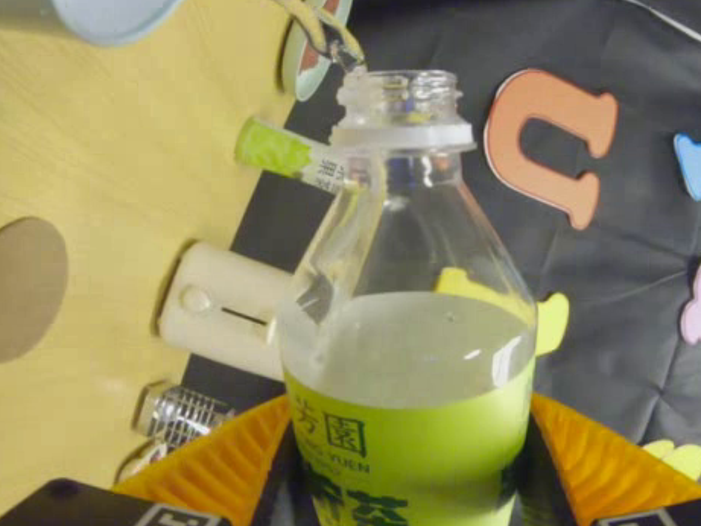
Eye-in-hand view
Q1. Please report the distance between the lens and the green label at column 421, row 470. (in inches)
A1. 3.9 in

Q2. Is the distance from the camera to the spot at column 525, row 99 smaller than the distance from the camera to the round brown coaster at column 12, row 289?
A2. Nope

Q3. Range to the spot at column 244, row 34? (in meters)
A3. 0.530 m

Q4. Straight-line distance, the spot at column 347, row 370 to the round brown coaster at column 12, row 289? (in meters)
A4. 0.333 m

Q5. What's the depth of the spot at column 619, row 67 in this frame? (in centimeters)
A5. 86.4 cm

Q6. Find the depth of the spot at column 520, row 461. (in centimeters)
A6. 11.6 cm

